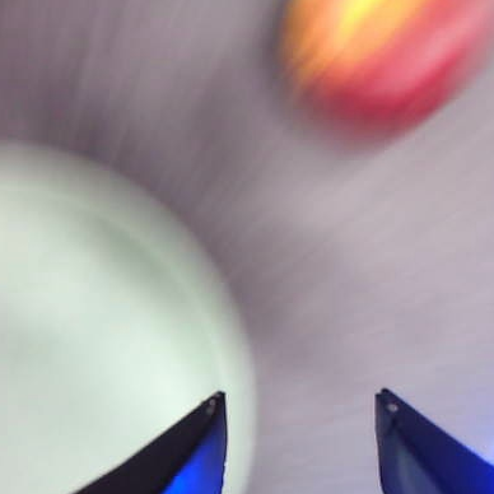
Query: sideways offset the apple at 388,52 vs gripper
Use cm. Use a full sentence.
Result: With respect to the gripper tips, the lateral displacement of the apple at 388,52 is 3.2 centimeters right.
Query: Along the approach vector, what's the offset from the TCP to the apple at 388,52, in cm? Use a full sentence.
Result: The approach-axis offset between the TCP and the apple at 388,52 is 11.9 centimeters.
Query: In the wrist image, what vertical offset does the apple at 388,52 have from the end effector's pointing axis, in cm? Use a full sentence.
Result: Viewed through the wrist-mounted camera, the apple at 388,52 is displaced vertically from the gripper's boresight by 8.0 centimeters up.
